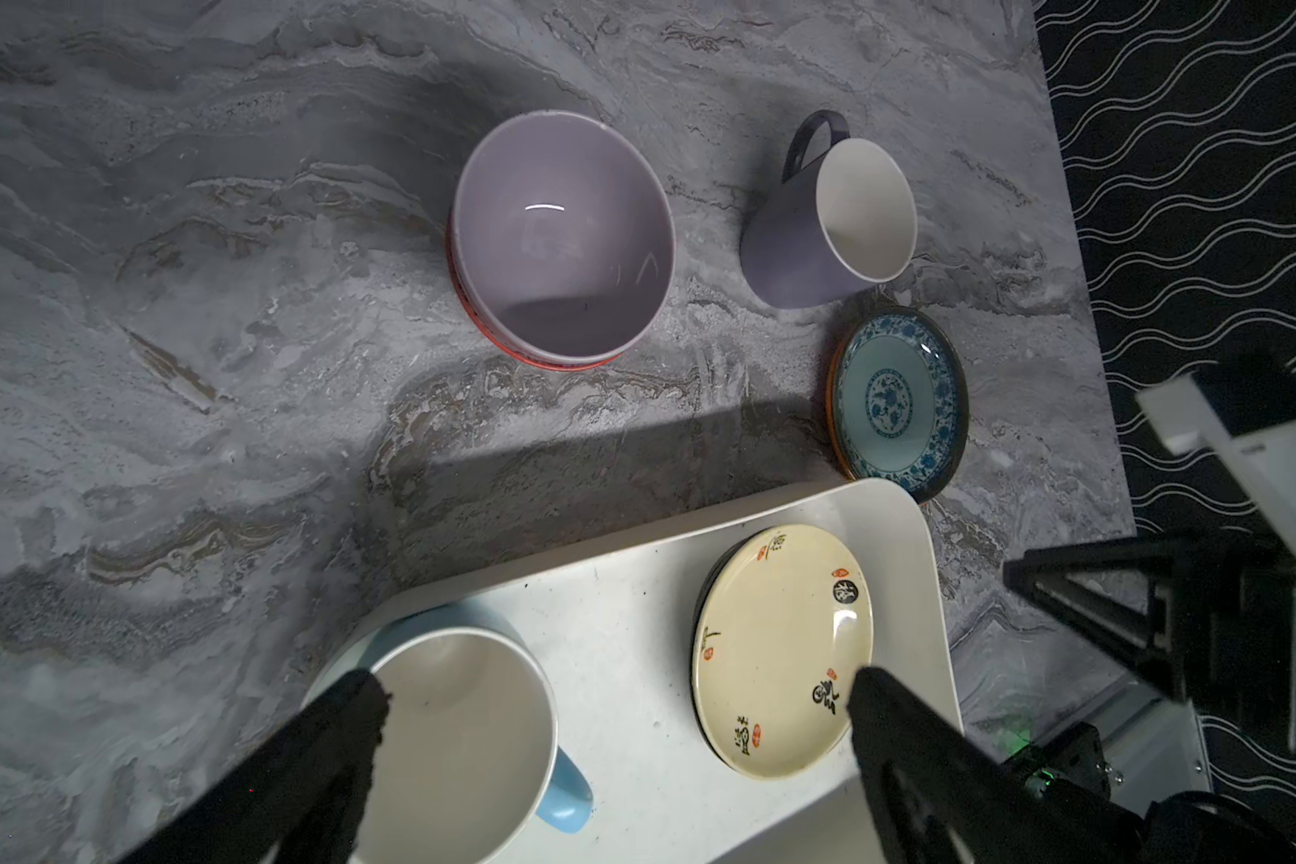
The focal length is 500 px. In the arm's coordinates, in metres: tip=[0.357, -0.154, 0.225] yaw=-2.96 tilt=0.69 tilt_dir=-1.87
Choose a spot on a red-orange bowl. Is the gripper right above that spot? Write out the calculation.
Red-orange bowl: at (536, 359)
Spot straight below the gripper: (499, 572)
Offset right in the picture ≈ 0.016 m
Offset up in the picture ≈ 0.097 m
Picture right, in the arm's axes = (cos(yaw), sin(yaw)) = (cos(-2.96), sin(-2.96)) = (-0.984, -0.181)
Picture up, in the arm's axes = (-sin(yaw), cos(yaw)) = (0.181, -0.984)
Move = offset right · picture right + offset up · picture up = 0.016 · (-0.984, -0.181) + 0.097 · (0.181, -0.984) = (0.002, -0.098) m
Goal = tip + move = (0.357, -0.154) + (0.002, -0.098) = (0.359, -0.252) m
Length of the move = √(0.002² + (-0.098)²) = 0.098 m
Lined up (within 0.02 m)? 0.098 ≥ 0.02, so no
